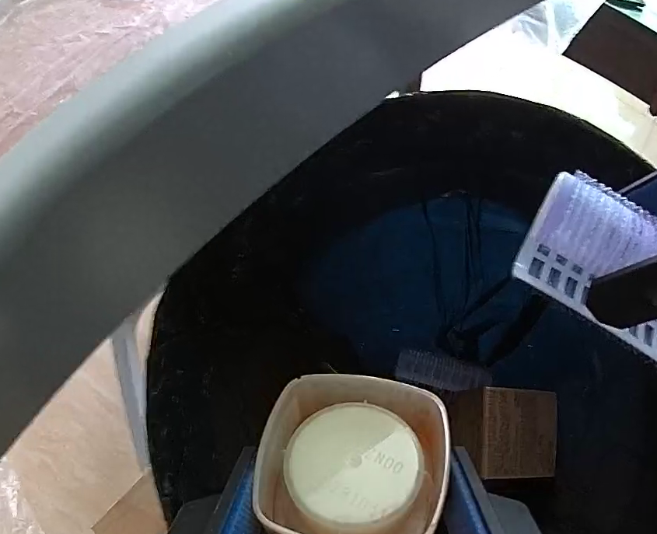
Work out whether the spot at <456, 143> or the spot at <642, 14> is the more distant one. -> spot at <642, 14>
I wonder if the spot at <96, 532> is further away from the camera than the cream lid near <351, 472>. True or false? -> true
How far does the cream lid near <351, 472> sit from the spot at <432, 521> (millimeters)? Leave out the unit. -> 20
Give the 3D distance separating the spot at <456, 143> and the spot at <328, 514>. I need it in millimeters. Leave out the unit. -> 135
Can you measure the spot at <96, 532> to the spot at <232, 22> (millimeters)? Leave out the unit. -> 793
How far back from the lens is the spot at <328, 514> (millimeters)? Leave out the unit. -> 86
